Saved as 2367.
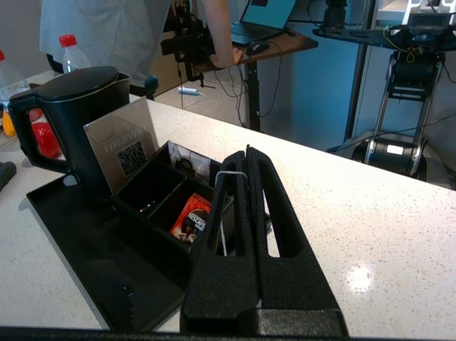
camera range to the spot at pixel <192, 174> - 0.45 meters
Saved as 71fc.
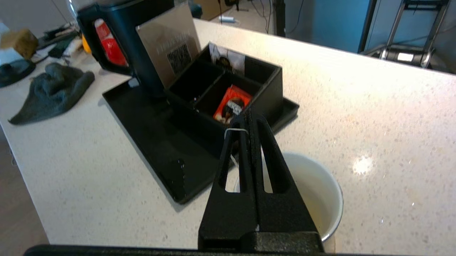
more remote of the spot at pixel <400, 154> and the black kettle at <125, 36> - the black kettle at <125, 36>
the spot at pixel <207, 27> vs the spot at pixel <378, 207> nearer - the spot at pixel <378, 207>
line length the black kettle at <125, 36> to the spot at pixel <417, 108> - 0.49 meters
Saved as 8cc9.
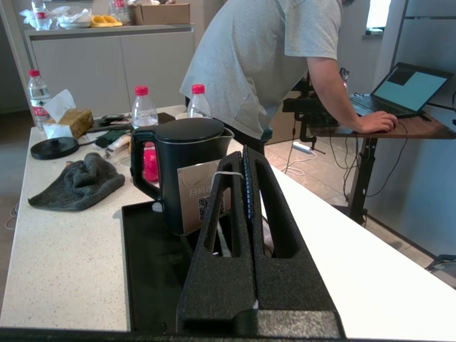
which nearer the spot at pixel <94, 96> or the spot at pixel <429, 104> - the spot at pixel <429, 104>
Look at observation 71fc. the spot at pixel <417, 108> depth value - 0.35 meters
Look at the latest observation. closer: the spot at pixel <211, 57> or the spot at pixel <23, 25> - the spot at pixel <211, 57>
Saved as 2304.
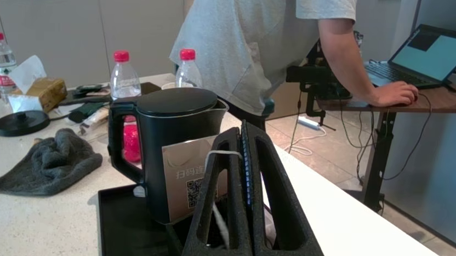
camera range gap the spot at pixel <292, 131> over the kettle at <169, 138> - 2.20 meters
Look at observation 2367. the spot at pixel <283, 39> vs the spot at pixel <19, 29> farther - the spot at pixel <19, 29>
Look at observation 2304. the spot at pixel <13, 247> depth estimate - 0.51 meters
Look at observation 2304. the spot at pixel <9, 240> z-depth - 0.52 meters
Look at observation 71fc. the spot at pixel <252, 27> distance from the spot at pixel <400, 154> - 2.23 meters
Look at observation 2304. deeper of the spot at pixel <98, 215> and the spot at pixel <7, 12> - the spot at pixel <7, 12>
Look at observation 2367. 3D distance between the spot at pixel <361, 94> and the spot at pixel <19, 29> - 2.03 meters
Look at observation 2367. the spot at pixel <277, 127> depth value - 1.87 meters
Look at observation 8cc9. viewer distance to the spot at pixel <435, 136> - 1.08 meters
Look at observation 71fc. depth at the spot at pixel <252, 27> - 2.28 meters
